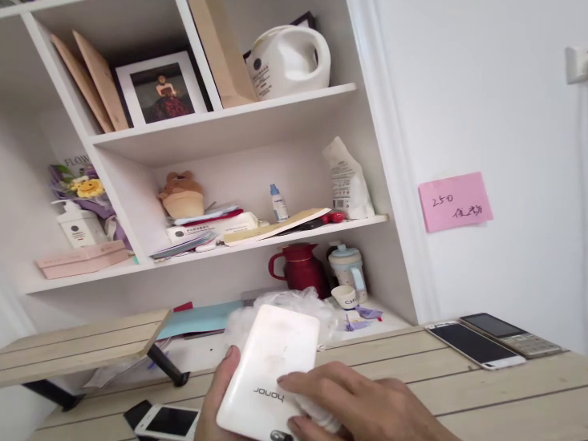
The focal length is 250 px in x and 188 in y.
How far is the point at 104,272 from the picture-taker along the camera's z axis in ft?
1.755

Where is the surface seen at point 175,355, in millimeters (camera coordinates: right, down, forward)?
(-320, 490, 618)

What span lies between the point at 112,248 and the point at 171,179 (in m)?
0.338

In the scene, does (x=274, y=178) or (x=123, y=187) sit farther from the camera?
(x=274, y=178)

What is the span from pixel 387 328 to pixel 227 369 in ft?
1.738

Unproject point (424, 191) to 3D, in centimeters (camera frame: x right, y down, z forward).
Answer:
(26.5, -7.8, 58.4)

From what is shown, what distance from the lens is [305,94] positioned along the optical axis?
1.760 feet

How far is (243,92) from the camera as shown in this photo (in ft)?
1.715

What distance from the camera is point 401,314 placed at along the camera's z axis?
2.279ft

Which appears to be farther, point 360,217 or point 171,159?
point 171,159

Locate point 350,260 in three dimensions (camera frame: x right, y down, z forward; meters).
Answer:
(0.165, 0.159, 0.786)

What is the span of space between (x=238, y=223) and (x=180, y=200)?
19.7cm

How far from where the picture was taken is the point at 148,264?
515 mm

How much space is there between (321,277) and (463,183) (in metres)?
0.501

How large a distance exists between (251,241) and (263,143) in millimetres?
472

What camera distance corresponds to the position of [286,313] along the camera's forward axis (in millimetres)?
304

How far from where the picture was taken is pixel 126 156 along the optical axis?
686mm

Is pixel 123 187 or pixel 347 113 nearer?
pixel 123 187

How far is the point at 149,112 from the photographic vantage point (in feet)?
1.834

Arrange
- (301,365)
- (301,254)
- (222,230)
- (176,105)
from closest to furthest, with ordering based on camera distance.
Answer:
(301,365)
(176,105)
(222,230)
(301,254)

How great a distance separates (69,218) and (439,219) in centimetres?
95.9

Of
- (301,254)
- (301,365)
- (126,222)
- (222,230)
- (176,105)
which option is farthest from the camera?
(301,254)

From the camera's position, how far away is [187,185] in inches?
30.46
